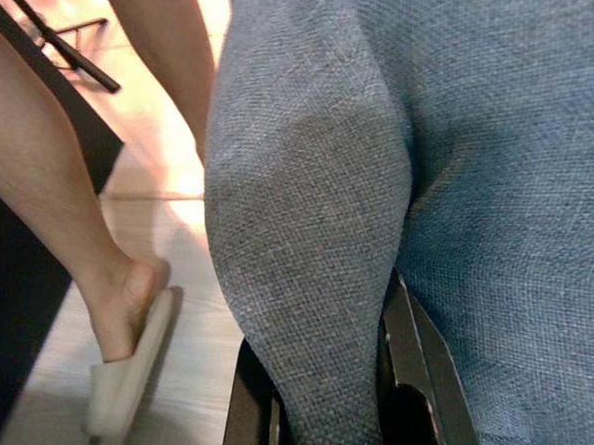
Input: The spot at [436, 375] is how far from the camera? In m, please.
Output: 0.06 m
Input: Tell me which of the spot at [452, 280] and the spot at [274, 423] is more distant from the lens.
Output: the spot at [452, 280]
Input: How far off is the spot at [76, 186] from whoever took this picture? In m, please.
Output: 0.53 m
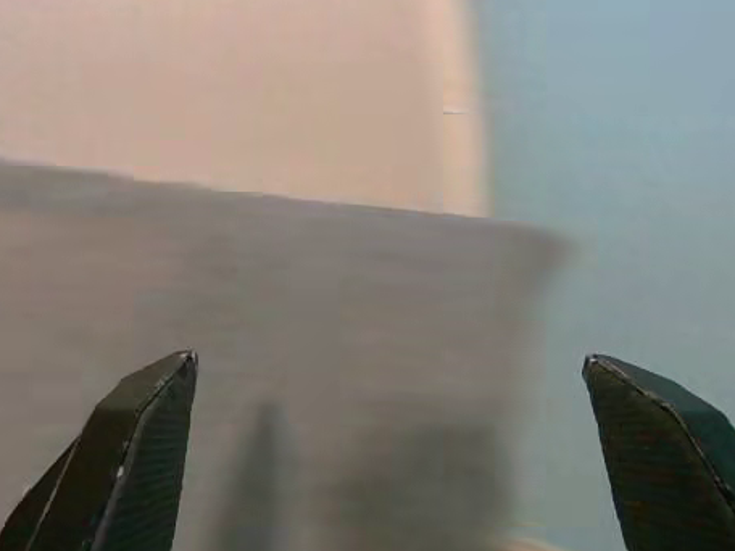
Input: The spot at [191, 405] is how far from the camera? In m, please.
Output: 0.10 m
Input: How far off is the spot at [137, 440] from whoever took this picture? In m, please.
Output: 0.08 m
